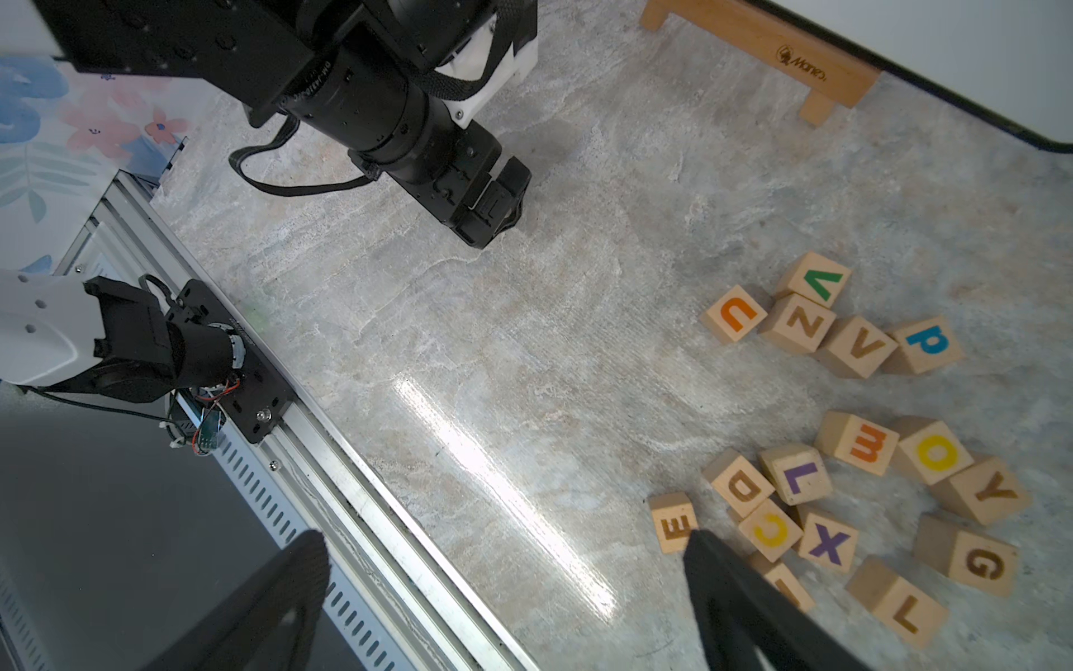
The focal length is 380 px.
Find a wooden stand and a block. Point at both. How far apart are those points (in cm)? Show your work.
Wooden stand: pixel (840, 78), depth ~ 25.1 cm
Block: pixel (900, 604), depth ~ 23.9 cm
Gap in the image plane ~ 32.1 cm
Depth gap = 25.1 - 23.9 = 1.2 cm
Total distance = sqrt(gap in the image plane**2 + depth gap**2) = sqrt(32.1**2 + 1.2**2) = 32.1 cm
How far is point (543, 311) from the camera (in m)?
0.344
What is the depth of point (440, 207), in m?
0.270
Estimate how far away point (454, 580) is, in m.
0.343
